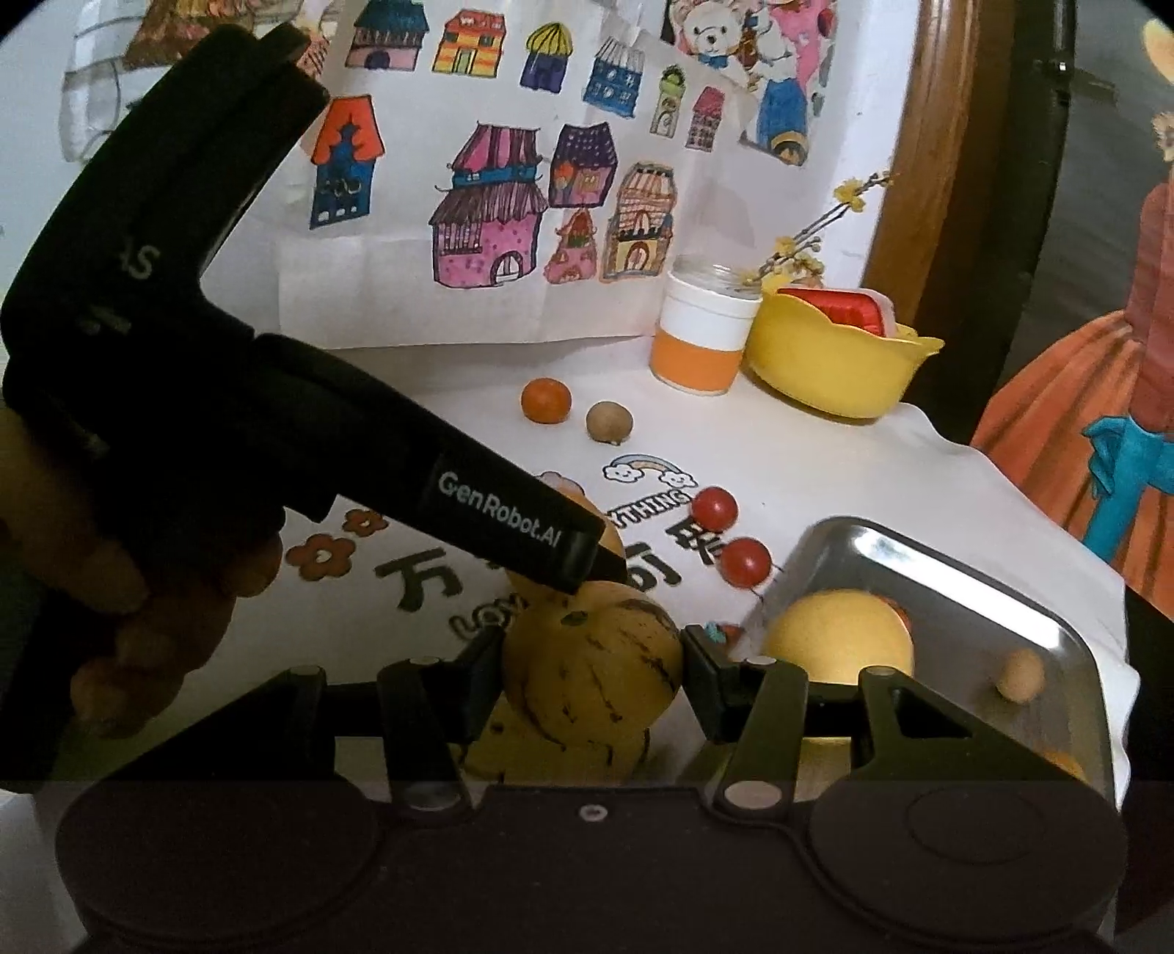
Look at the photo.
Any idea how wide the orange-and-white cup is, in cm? 7.5 centimetres
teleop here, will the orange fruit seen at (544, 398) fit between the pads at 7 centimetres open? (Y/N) Y
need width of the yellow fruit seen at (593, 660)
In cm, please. 4.1 centimetres
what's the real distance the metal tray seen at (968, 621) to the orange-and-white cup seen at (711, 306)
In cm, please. 29.7 centimetres
